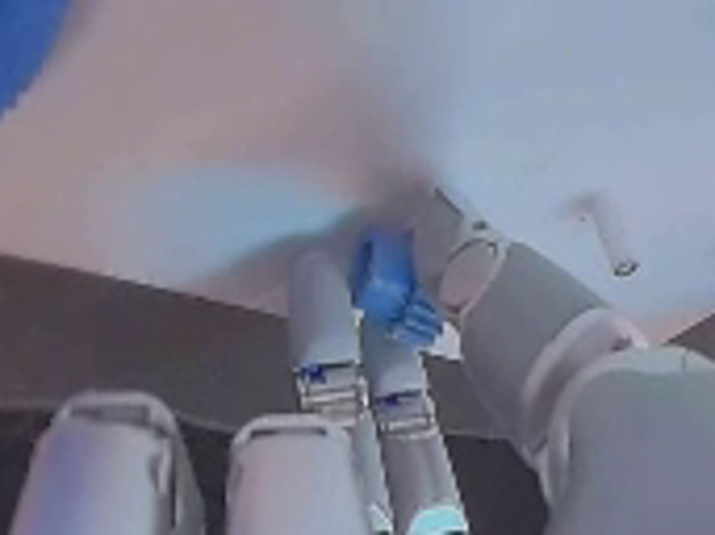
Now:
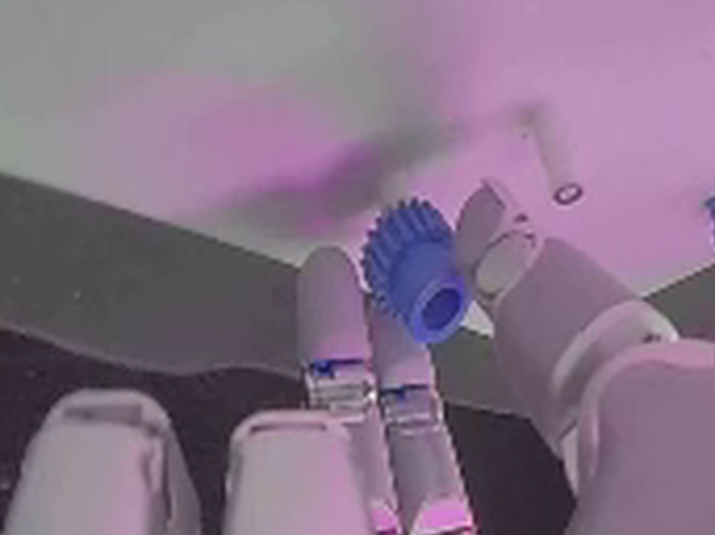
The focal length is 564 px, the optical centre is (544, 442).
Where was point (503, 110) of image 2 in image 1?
[565, 202]
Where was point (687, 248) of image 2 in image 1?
out of view
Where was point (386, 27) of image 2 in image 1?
[474, 154]
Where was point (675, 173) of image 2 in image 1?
[707, 230]
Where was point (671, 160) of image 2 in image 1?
[704, 221]
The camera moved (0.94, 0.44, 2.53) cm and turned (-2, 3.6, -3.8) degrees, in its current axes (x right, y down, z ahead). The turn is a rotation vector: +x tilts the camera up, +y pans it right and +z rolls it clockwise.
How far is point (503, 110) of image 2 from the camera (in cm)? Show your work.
Same point in image 1: (565, 202)
Lens distortion: too large to triangulate
Depth ≈ 12.3 cm
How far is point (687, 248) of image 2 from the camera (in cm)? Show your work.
Same point in image 1: out of view, so can't triangulate
Depth ≈ 23.5 cm
